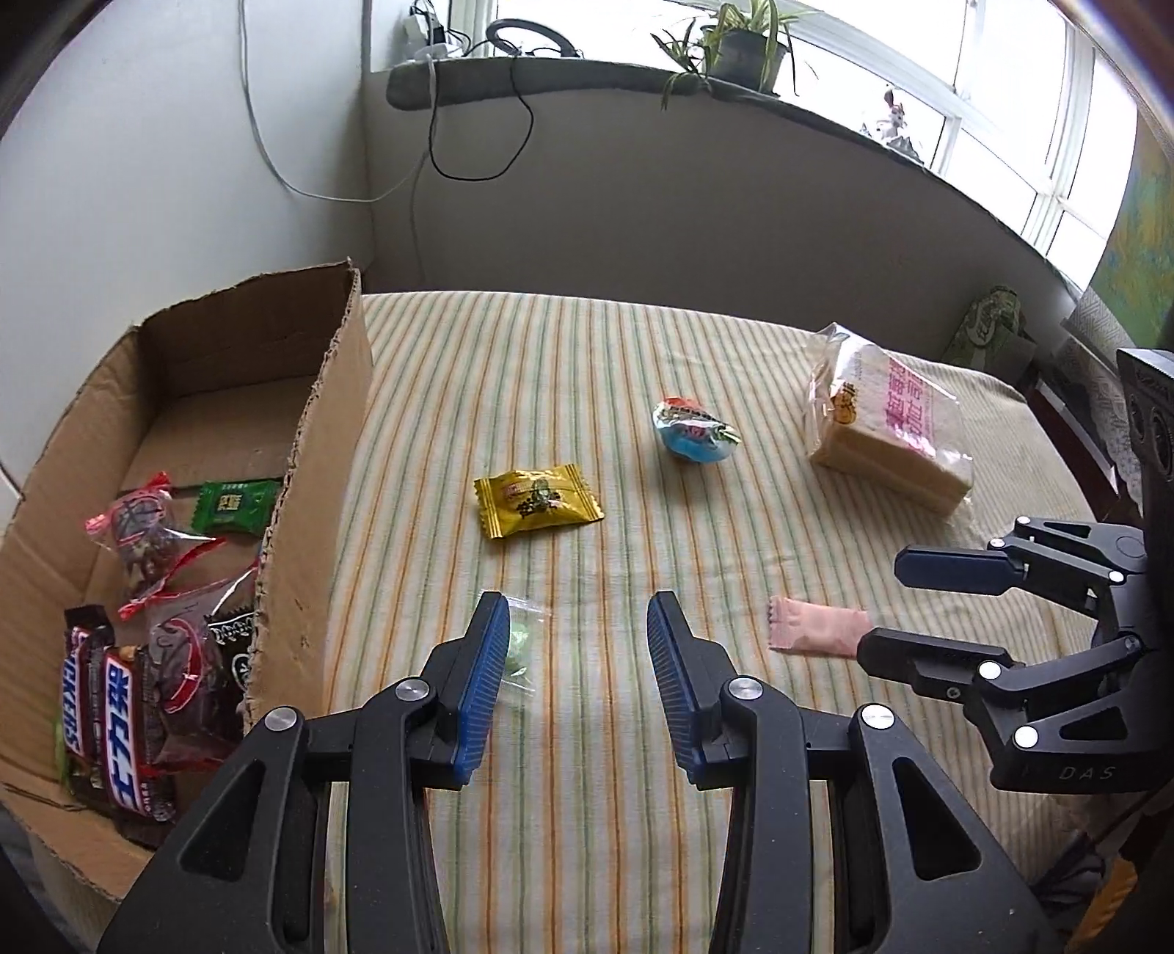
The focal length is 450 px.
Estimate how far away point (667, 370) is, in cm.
24.3
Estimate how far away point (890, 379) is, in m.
0.20
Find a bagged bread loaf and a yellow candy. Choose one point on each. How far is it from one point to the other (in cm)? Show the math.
Bagged bread loaf: pixel (886, 425), depth ≈ 18.8 cm
Yellow candy: pixel (515, 501), depth ≈ 16.9 cm
Difference in the image plane ≈ 18.3 cm
Depth difference = 18.8 - 16.9 = 1.9 cm
Total distance = √(difference in the image plane² + depth difference²) = √(18.3² + 1.9²) = 18.4 cm
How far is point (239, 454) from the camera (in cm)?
17.3
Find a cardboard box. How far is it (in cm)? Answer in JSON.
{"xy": [246, 382], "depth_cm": 20.4}
